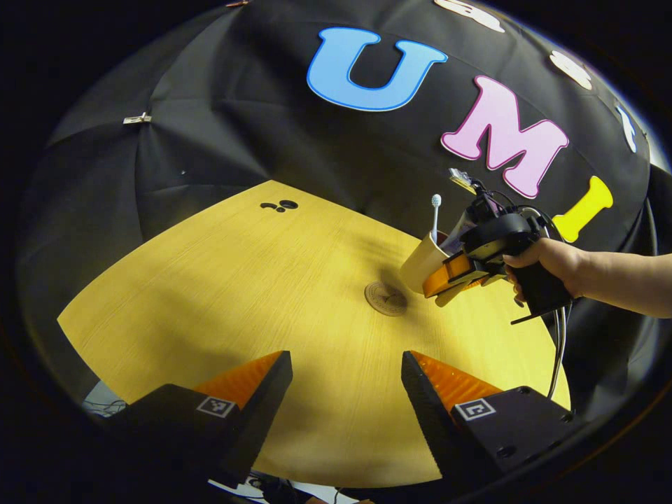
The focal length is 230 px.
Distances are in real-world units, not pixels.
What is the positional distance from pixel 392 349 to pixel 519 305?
59.6 cm

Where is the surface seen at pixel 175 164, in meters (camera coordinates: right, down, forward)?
(-0.502, -0.308, 0.515)

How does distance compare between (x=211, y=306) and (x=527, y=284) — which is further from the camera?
(x=211, y=306)

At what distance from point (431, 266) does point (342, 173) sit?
43.0 cm

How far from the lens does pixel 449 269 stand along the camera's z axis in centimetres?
28.8

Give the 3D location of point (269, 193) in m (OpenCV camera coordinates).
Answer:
(-0.202, -0.201, 0.641)

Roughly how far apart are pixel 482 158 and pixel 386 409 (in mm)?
657

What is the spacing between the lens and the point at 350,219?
0.66m

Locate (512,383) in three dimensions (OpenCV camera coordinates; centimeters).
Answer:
(36.2, 31.1, 27.9)

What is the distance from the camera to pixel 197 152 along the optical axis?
1.747 ft

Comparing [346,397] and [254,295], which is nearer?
[346,397]

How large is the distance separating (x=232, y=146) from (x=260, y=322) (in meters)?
0.60

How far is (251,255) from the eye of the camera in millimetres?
393

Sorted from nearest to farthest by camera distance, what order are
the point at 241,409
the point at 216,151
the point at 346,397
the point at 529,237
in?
the point at 241,409 → the point at 529,237 → the point at 346,397 → the point at 216,151

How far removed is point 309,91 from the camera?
1.467ft

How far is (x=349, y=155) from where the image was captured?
56.9 cm

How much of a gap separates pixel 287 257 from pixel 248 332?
0.628ft

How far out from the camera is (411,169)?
54.9 centimetres

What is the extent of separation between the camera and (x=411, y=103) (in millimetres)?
416

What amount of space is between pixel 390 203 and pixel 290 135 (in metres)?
0.38

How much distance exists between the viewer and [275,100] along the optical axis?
477 mm

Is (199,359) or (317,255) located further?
(317,255)

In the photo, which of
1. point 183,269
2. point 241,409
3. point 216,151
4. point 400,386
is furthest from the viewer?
point 216,151
